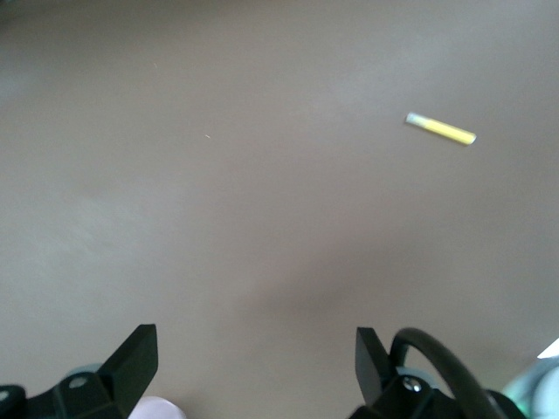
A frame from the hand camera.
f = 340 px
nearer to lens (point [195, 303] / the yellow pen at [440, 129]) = point [195, 303]
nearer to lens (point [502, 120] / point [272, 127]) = point [272, 127]
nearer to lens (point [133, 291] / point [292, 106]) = point [133, 291]
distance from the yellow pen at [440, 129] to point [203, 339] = 52 cm
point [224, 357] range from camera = 49 cm
